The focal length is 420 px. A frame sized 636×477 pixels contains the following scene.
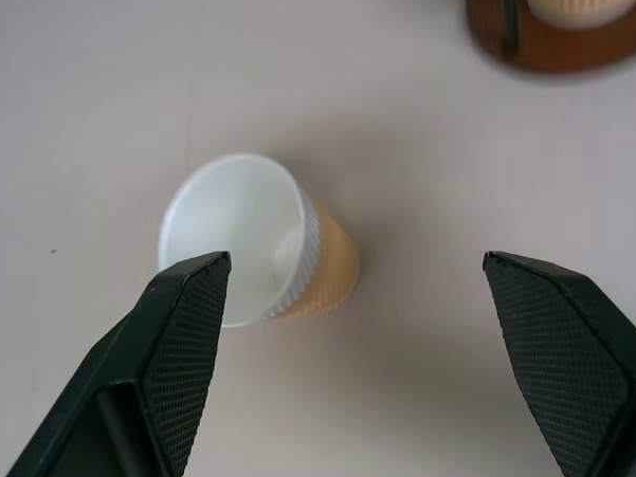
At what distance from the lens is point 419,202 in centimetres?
22.7

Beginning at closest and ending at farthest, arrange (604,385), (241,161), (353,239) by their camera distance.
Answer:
(604,385)
(241,161)
(353,239)

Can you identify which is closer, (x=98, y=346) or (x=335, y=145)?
(x=98, y=346)

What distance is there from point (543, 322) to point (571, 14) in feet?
0.62

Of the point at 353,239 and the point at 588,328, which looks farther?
the point at 353,239

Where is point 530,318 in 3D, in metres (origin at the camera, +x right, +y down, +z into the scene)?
(0.042, 0.016, 0.083)

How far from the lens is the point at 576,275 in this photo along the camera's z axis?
3.05 inches

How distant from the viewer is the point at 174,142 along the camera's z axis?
1.038ft

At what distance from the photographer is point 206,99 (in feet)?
1.01

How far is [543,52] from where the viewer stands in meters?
0.21

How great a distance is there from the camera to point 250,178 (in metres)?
0.19

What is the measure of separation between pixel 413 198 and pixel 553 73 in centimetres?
9.2

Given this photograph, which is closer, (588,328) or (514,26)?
(588,328)

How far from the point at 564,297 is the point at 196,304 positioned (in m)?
0.07

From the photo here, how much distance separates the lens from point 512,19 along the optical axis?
0.675 feet

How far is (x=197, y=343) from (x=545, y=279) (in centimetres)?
6.6

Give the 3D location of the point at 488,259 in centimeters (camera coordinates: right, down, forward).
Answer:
(4.2, 0.5, 10.5)

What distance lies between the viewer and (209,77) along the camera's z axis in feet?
1.02

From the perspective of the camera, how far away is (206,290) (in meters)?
0.09

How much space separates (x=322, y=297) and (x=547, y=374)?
130 millimetres

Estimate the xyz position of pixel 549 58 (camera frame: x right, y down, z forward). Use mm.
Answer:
(117, -91, 209)

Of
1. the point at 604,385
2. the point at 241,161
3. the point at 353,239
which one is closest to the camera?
the point at 604,385
